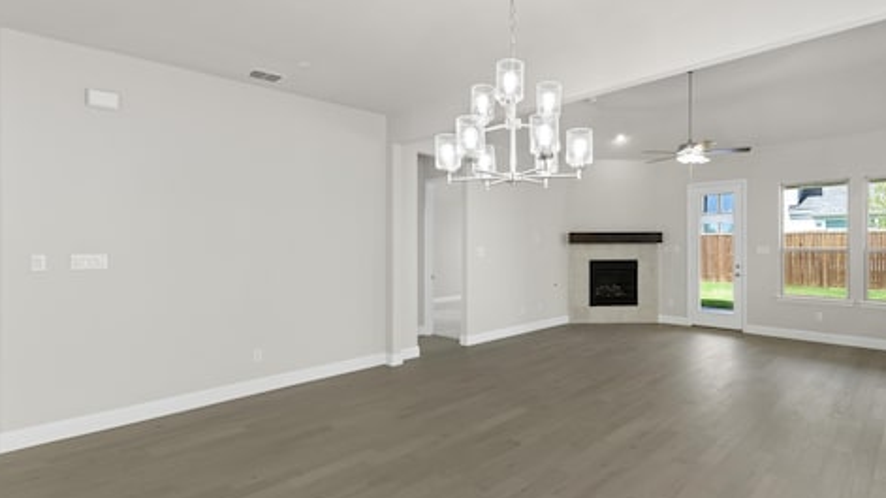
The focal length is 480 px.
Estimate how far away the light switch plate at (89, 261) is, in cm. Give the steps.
Endpoints: (70, 261), (108, 261)
Real size ≈ 30.2 cm
Apparent size = 108 − 70 = 38 px
Distance = focal length × real size ÷ apparent size = 480 × 30.2 ÷ 38 = 381.5 cm
